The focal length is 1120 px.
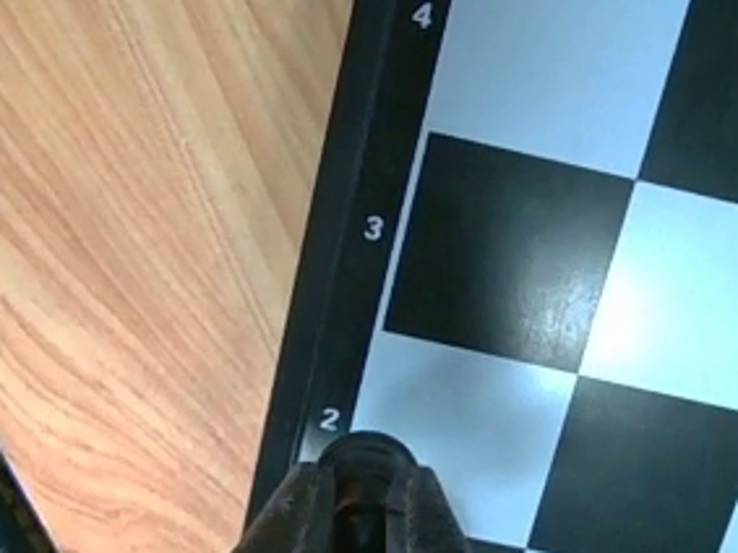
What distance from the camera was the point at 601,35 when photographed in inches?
6.31

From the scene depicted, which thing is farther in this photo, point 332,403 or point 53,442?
point 53,442

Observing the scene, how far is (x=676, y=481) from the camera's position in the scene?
178 millimetres

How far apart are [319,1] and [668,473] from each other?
0.093 m

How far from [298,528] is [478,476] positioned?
7.1 centimetres

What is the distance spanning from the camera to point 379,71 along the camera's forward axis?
0.163 metres

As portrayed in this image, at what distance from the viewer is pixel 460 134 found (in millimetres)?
165

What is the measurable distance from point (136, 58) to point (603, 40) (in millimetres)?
72

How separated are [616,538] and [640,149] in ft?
0.209

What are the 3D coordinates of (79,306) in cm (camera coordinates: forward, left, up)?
(19.0, 4.8, -0.5)

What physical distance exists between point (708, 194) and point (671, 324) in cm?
2.1

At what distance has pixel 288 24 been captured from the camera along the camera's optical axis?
0.580ft

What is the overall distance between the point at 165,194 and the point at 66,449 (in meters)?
0.050

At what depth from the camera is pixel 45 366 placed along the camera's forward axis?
19.4 centimetres

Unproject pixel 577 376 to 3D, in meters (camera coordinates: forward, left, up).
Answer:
(0.174, -0.033, -0.016)

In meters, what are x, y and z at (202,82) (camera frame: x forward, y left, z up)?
(0.180, 0.026, 0.030)

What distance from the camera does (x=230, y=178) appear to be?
18.4 centimetres

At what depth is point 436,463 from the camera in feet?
0.585

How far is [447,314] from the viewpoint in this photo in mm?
172

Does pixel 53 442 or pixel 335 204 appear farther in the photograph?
pixel 53 442
